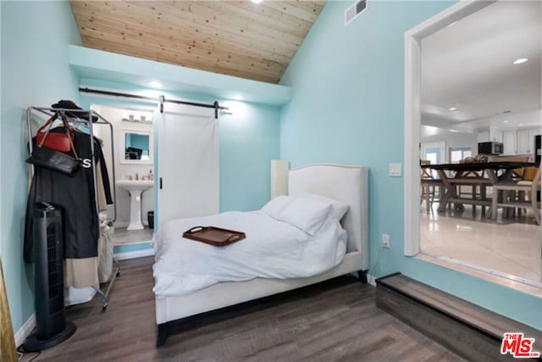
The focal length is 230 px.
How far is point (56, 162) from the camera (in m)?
1.606
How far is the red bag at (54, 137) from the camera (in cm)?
172.5
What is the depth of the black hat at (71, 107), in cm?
189.0
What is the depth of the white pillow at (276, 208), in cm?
276.3
